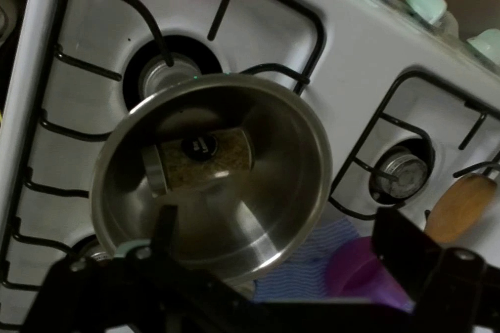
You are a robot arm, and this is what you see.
Of the blue cloth and the dark label, the one with the larger depth is the blue cloth.
For the dark label, the width is 2.9 cm.
